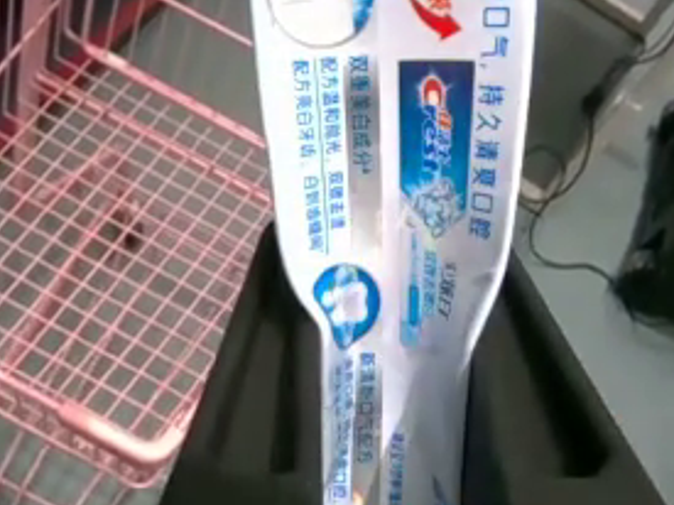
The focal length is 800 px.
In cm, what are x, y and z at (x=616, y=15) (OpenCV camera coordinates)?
(66.3, -56.9, 198.1)

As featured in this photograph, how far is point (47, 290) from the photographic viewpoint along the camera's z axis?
50.97 inches

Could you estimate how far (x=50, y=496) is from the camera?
1.172m

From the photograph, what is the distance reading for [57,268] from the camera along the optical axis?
1.315m

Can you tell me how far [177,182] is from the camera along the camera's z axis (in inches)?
56.61

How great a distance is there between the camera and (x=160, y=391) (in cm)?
126.4

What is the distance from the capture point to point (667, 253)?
144.3 cm

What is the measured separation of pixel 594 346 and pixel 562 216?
0.277 m

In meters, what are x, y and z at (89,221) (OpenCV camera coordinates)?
(-0.431, -0.051, 1.368)

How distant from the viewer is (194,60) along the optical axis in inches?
63.53

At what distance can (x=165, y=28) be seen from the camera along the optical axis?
1.607m

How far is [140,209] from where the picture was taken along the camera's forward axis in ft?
4.555

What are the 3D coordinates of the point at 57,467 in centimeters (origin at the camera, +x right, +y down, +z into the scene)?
(-42.3, 32.2, 118.6)
